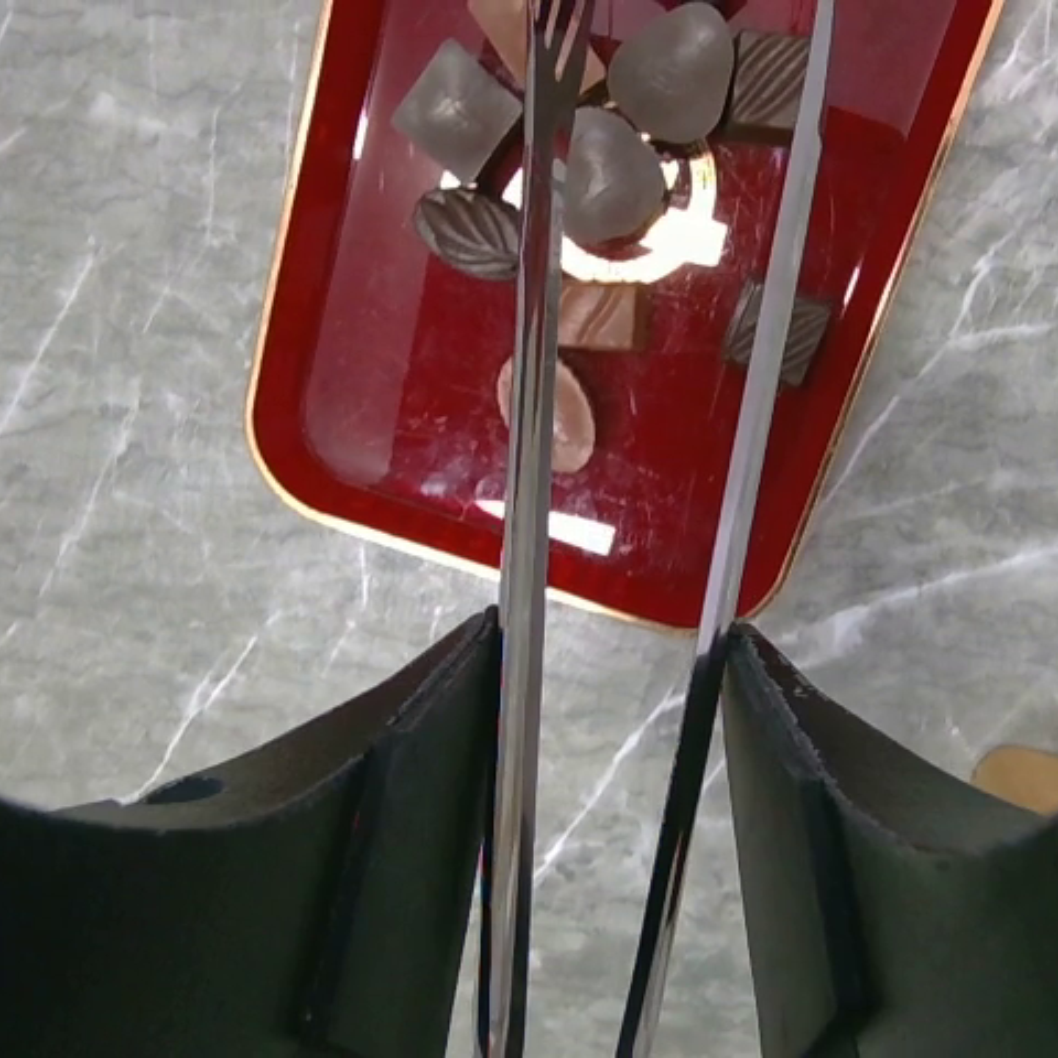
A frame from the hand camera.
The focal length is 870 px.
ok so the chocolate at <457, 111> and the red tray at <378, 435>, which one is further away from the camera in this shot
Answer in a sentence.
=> Of the chocolate at <457, 111> and the red tray at <378, 435>, the one farther from the camera is the red tray.
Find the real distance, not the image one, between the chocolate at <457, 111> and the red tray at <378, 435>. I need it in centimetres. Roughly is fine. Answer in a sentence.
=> The Euclidean distance from the chocolate at <457, 111> to the red tray at <378, 435> measures 10 cm.
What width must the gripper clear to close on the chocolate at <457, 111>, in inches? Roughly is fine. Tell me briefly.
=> Edge to edge, the chocolate at <457, 111> spans 1 in.
